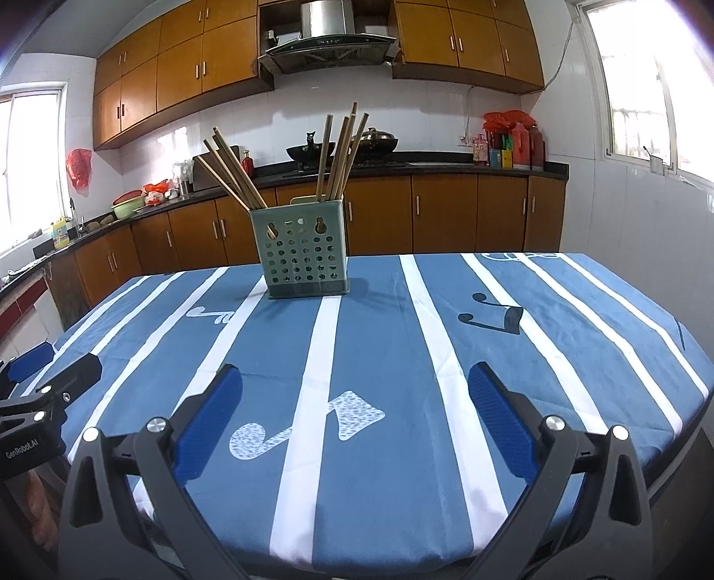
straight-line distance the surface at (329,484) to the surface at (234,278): 45 cm
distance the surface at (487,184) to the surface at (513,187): 20 cm
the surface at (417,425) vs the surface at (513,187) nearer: The surface at (417,425)
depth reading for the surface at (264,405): 23 cm
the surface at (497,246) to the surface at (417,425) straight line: 172 cm
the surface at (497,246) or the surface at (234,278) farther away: The surface at (497,246)
